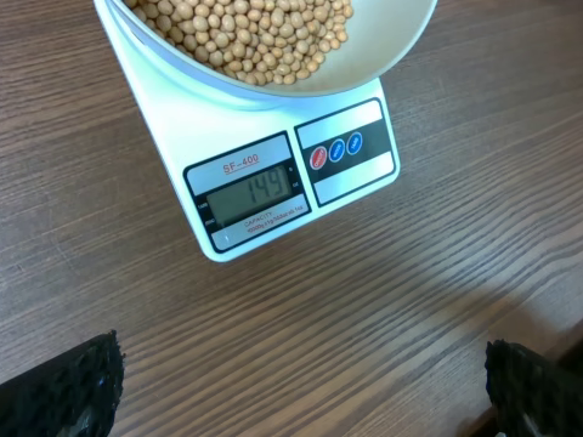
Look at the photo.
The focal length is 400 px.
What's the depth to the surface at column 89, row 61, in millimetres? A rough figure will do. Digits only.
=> 224
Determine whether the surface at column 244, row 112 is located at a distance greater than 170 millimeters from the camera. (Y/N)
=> Y
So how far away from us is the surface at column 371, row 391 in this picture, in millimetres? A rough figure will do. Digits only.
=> 306
